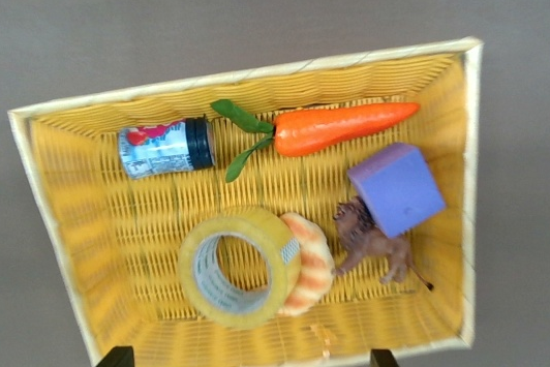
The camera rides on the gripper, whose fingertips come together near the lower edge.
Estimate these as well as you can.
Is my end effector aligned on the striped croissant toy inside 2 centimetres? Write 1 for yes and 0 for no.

0

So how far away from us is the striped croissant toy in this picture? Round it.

40 centimetres

